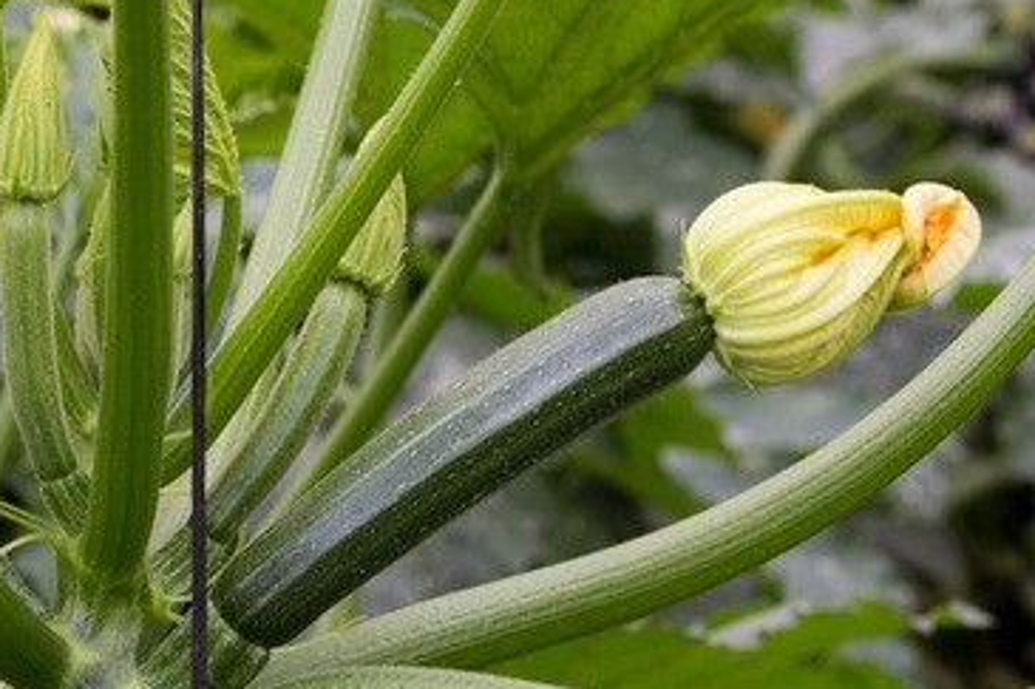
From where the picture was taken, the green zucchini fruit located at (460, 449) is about 93 cm away.
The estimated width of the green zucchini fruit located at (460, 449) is 3 cm.
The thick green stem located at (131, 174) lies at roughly 85 cm from the camera.
